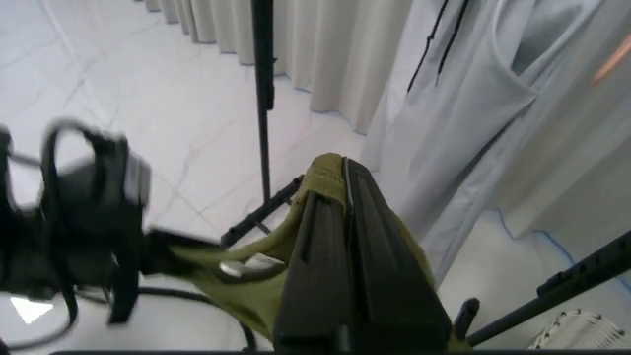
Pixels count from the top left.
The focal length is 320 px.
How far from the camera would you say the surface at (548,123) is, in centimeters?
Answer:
93.6
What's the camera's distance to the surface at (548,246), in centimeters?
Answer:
116.7
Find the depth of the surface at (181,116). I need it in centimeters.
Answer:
142.6
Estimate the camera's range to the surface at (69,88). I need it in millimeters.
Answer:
1477
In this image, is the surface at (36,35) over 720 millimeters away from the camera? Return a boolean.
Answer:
True
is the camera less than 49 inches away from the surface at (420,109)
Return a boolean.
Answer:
True
